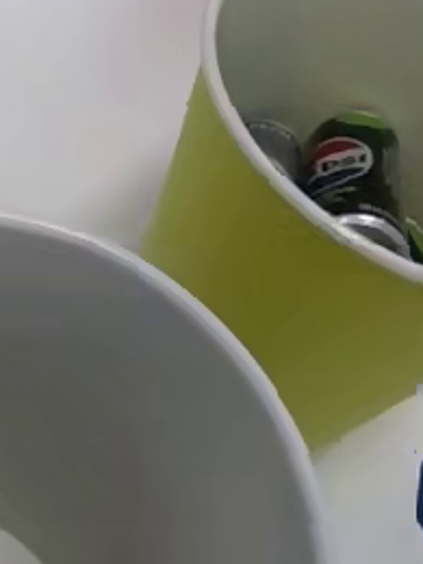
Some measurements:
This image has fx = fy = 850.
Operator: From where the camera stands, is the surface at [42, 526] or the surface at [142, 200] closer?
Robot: the surface at [42, 526]
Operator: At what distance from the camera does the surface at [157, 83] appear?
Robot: 62.9 cm
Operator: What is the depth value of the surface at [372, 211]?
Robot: 43.1 cm
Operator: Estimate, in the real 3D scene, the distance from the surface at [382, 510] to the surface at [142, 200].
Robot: 24.1 cm
